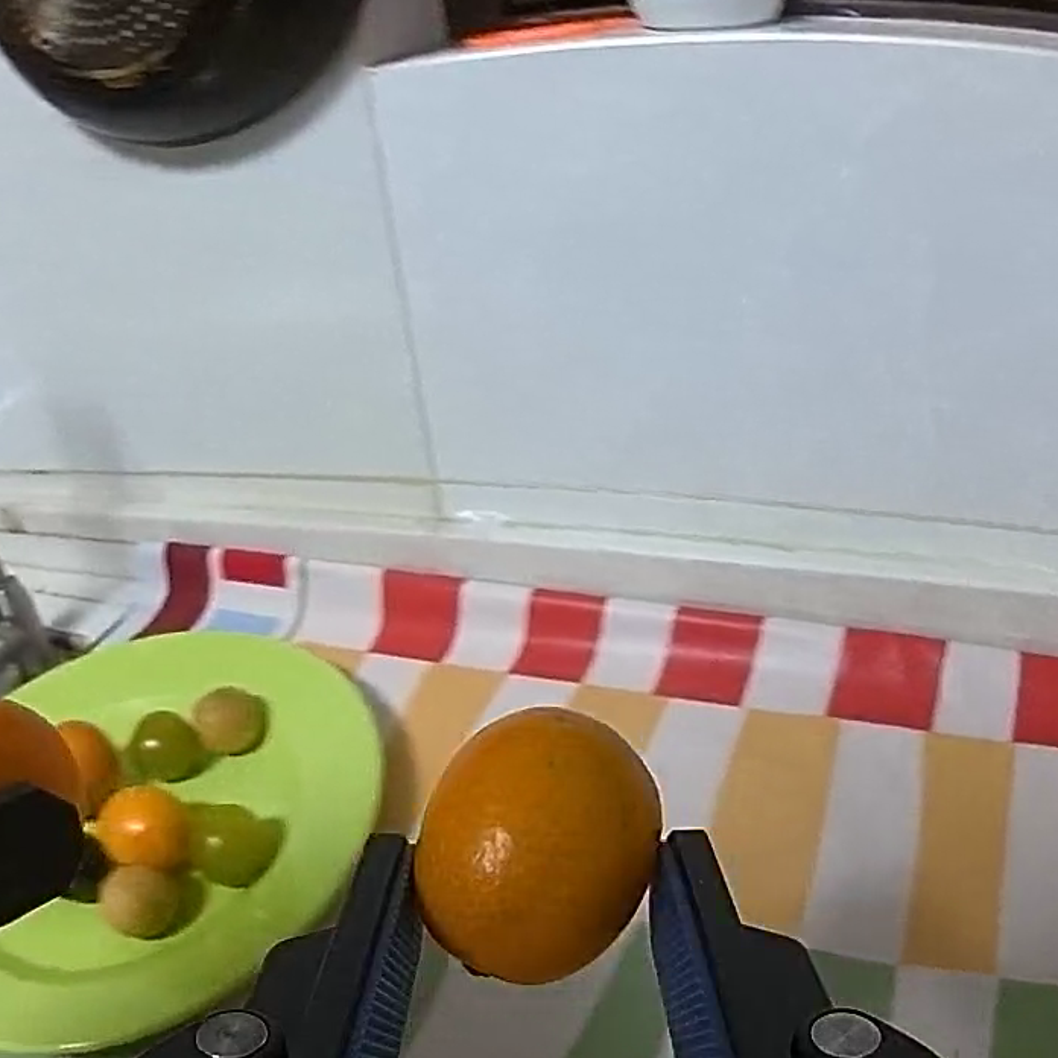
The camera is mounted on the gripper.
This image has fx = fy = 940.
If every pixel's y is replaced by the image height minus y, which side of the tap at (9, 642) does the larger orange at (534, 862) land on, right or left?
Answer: right
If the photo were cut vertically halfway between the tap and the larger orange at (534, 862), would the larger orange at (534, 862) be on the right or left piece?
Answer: right
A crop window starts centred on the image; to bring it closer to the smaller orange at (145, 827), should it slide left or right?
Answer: left
